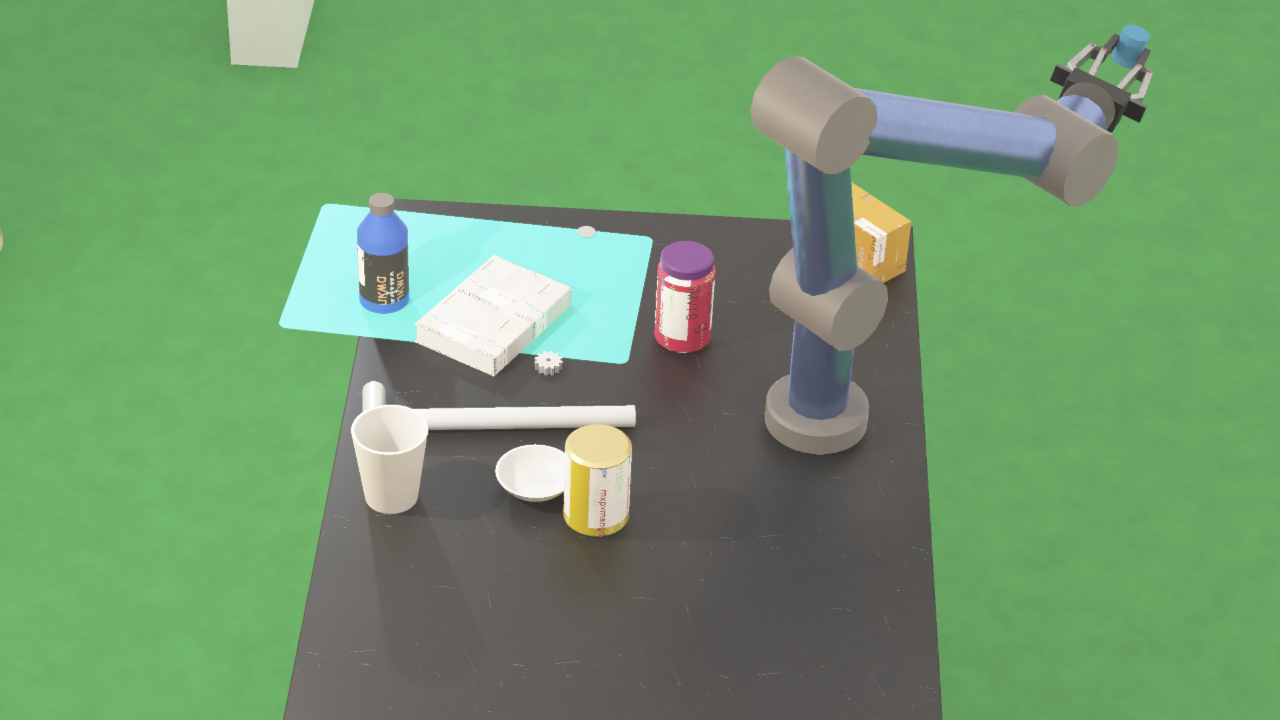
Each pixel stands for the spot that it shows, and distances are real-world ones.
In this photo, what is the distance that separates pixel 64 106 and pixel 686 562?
2390 mm

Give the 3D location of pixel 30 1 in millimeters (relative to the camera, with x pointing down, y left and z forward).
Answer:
(-699, 1189, 5311)

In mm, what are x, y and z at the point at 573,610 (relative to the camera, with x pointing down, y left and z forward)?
(273, 73, 2972)

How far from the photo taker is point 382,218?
10.811ft

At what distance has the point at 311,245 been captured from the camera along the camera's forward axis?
3.469m

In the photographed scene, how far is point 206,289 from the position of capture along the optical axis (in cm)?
462.1

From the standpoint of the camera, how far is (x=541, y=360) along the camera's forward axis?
328.9 centimetres

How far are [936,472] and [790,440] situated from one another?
1.179m

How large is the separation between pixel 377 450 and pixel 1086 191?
2.807ft

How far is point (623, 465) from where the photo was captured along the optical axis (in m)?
3.010

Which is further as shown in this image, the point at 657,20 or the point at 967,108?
the point at 657,20

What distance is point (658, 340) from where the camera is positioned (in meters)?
3.330

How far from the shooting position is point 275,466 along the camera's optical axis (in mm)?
4276

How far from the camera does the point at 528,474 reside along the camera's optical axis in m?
3.137

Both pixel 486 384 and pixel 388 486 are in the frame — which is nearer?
pixel 388 486

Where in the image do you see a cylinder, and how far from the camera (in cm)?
(1130, 45), 327.0 cm

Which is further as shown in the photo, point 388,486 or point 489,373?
point 489,373

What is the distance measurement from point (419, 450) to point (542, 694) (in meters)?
0.331

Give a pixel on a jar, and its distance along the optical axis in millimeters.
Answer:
[684,297], 3266 millimeters
